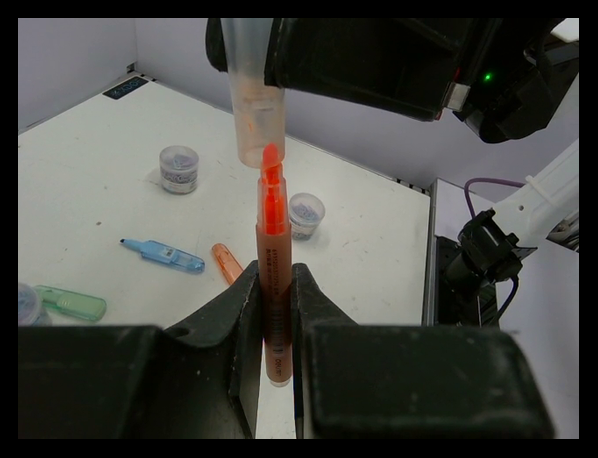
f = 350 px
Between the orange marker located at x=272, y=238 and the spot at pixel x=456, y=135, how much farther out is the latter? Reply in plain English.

Close to 23.3in.

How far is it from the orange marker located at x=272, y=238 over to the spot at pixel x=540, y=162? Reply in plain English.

Best guess: 30.5in.

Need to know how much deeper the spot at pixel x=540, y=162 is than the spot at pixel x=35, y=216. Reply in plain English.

The spot at pixel x=540, y=162 is 8.7in farther back.

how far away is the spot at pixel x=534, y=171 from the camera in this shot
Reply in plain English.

27.3in, roughly.

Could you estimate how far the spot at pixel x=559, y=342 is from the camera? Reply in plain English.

Around 21.6in.

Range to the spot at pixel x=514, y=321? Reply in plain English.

The spot at pixel x=514, y=321 sits about 21.9in away.

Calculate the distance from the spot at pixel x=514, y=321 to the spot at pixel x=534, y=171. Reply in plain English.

The distance is about 13.0in.

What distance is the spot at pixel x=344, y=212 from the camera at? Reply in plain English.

Its depth is about 24.5in.

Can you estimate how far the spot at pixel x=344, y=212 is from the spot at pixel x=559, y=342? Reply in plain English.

Looks like 16.0in.

